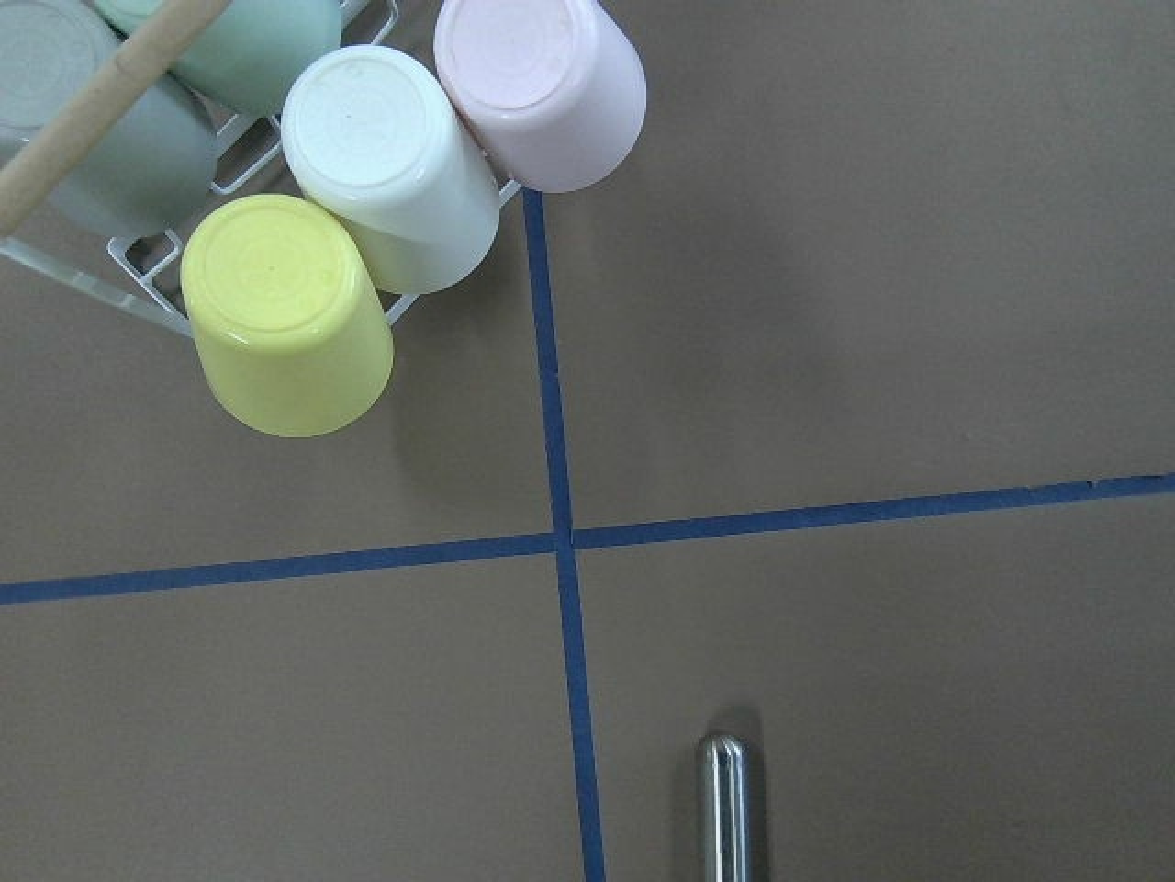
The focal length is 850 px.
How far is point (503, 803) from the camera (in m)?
0.415
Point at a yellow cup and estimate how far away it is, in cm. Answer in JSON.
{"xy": [290, 331], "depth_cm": 28.0}
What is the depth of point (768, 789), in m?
0.415
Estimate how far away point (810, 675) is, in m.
0.419
